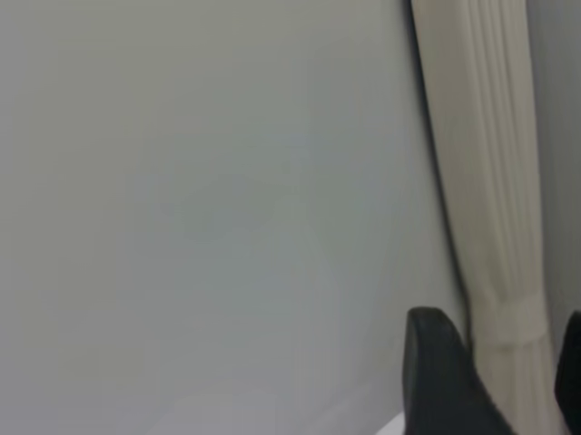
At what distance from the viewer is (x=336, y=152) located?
631 millimetres

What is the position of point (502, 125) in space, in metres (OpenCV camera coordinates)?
(0.258, -0.124, 0.700)

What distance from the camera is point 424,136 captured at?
2.378ft

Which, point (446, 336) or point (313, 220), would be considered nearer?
point (446, 336)

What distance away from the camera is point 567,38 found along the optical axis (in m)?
0.729

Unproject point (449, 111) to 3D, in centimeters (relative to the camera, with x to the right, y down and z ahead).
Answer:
(19.6, -14.5, 71.4)

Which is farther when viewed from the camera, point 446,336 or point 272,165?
point 272,165

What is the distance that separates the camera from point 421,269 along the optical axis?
2.504 ft

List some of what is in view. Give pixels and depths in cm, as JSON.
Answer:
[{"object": "cream curtain", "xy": [490, 172], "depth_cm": 71.5}]

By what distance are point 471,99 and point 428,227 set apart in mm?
178

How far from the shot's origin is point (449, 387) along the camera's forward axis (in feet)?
0.298

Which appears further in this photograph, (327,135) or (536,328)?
(536,328)

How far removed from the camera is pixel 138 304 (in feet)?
1.660

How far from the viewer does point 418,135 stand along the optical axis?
718 millimetres

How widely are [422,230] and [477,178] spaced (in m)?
0.097

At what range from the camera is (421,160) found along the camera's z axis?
0.728 meters

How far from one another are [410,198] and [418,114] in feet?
0.351

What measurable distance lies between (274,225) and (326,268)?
0.315 ft
